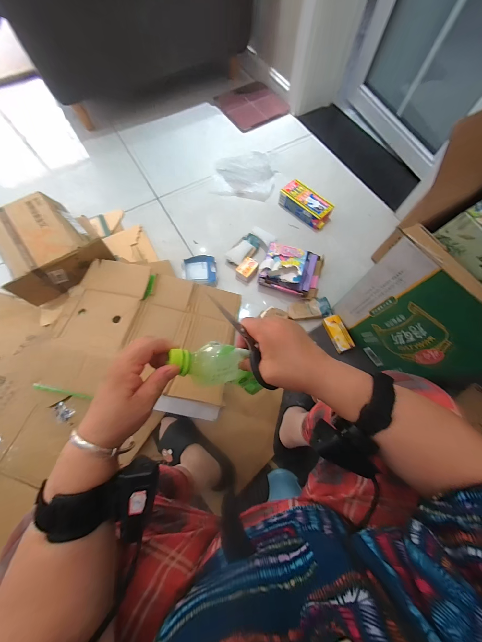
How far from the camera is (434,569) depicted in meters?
0.163

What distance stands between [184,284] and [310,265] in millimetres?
427

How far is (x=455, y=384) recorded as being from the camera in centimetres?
62.4

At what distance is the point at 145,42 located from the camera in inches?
41.03

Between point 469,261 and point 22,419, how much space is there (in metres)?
1.090

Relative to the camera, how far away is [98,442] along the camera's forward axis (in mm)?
213

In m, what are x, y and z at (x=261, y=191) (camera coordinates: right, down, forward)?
(0.088, -0.544, 0.962)

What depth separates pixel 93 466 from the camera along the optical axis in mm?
207

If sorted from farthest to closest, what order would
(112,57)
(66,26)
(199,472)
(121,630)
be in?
(112,57) > (66,26) > (199,472) > (121,630)

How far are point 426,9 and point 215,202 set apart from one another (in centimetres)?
94.3

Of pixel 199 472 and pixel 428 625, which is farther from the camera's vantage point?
pixel 199 472

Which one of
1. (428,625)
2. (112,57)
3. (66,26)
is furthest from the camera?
(112,57)

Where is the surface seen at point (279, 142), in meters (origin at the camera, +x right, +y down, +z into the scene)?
(0.180, -0.845, 1.083)

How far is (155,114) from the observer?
4.063 feet

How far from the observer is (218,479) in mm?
570

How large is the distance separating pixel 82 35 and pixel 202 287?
44.94 inches

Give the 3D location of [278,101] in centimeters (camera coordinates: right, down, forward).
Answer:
(18.4, -106.7, 111.4)

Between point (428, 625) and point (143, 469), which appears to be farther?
point (143, 469)

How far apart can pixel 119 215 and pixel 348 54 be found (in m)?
1.195

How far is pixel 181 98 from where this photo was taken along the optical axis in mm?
1255

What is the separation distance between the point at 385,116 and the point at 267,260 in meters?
0.913

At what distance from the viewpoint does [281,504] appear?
32.6 cm

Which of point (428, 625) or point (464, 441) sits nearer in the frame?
point (428, 625)
